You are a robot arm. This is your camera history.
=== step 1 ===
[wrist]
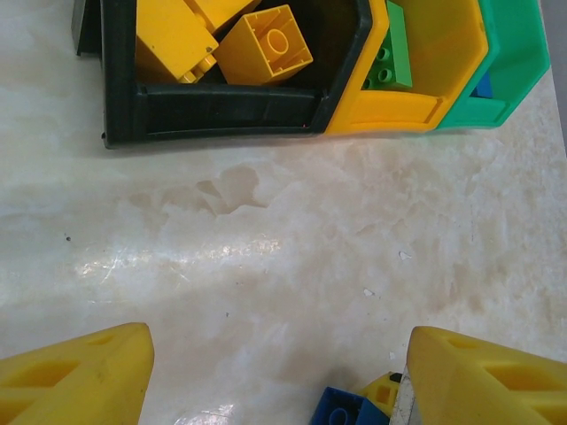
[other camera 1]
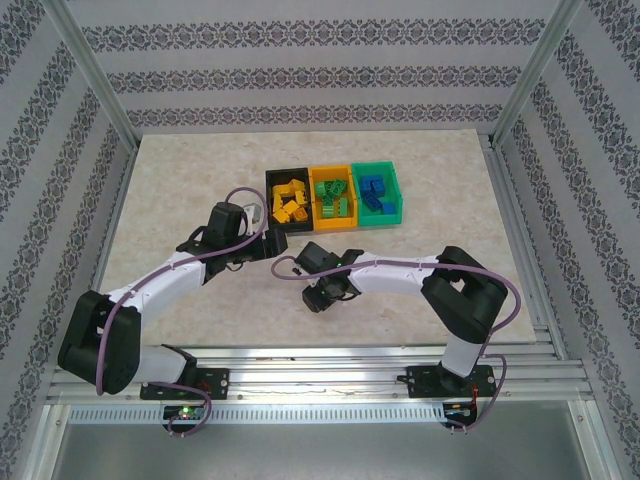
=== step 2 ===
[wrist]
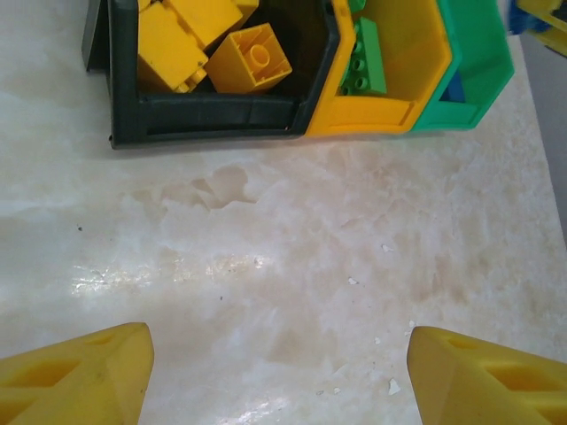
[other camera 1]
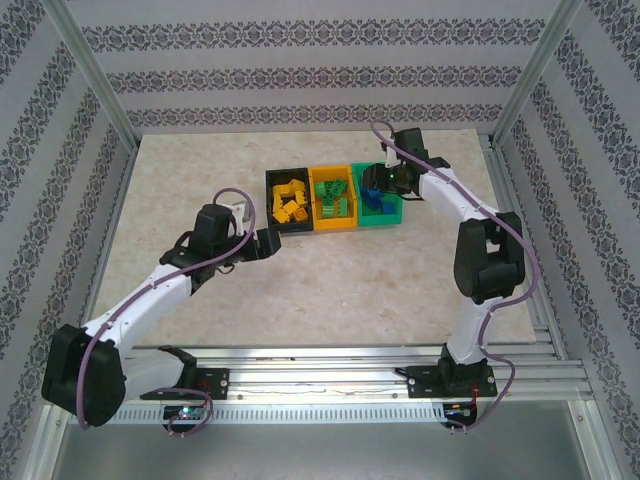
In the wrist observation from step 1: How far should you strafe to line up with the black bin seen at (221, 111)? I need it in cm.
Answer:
left 2.8
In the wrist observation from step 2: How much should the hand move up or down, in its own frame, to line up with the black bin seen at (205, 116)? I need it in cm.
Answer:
up 3.8
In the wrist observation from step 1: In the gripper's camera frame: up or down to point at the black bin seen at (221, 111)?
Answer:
up
